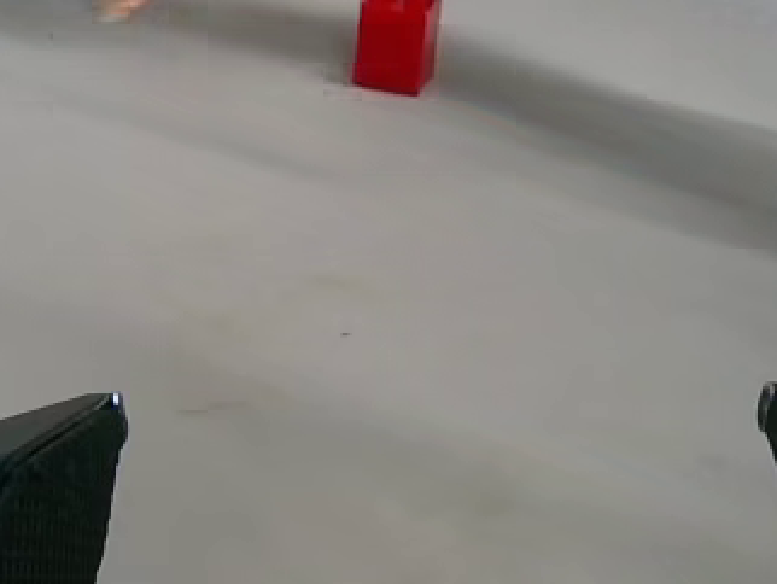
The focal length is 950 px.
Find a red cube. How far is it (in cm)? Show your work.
Pixel: (399, 37)
Endpoints: (358, 32), (435, 41)
Span in pixels = sqrt((435 - 358)^2 + (41 - 32)^2) = 78 px
True span: about 3.5 cm
Distance from the camera = focal length * true span / span in pixels = 950 * 3.5 / 78 = 42.6 cm
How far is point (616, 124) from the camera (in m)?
0.437
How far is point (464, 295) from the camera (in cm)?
31.4
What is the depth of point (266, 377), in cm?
27.5
